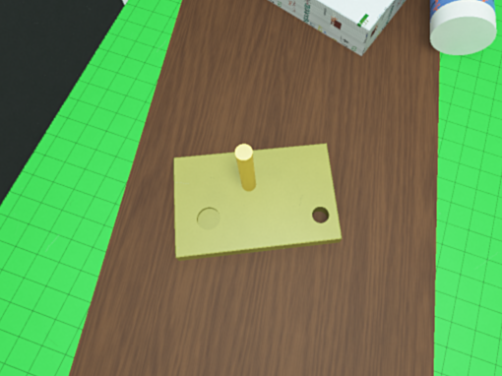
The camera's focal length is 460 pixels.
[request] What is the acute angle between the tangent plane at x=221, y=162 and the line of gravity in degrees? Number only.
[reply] 90
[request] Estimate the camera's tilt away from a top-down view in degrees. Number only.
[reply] 19
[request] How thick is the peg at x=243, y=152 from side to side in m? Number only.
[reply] 0.010
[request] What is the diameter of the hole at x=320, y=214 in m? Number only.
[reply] 0.011
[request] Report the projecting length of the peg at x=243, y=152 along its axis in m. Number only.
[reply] 0.056
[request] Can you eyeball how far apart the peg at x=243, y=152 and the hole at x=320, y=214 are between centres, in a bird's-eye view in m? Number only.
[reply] 0.052
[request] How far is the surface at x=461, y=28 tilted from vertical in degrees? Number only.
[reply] 0
